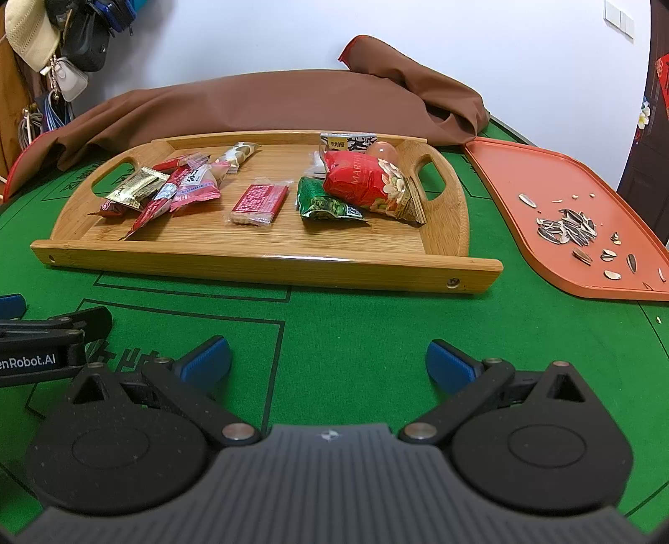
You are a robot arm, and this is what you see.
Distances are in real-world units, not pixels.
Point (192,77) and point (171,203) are 33 in apart.
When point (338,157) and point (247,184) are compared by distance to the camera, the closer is point (338,157).
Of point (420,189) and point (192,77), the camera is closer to point (420,189).
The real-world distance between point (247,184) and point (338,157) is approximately 4 in.
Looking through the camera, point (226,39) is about 29 in away.
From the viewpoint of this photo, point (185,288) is 8 in away.
